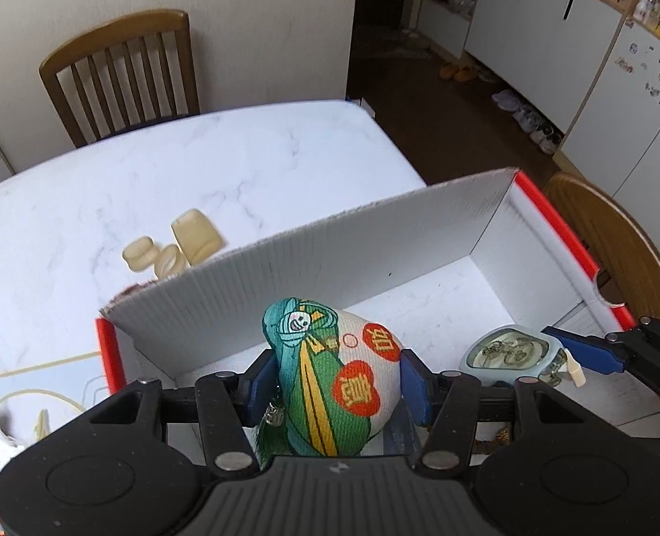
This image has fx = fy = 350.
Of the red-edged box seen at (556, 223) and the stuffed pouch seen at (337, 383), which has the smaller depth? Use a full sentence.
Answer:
The nearer to the camera, of the red-edged box seen at (556, 223) and the stuffed pouch seen at (337, 383), is the stuffed pouch.
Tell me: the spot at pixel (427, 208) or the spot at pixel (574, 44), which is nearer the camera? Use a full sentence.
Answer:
The nearer to the camera, of the spot at pixel (427, 208) and the spot at pixel (574, 44), is the spot at pixel (427, 208).
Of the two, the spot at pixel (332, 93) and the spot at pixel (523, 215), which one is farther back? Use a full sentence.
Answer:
Of the spot at pixel (332, 93) and the spot at pixel (523, 215), the one with the larger depth is the spot at pixel (332, 93).
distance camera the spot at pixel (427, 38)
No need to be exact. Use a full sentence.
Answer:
The estimated depth of the spot at pixel (427, 38) from the camera is 226 cm.
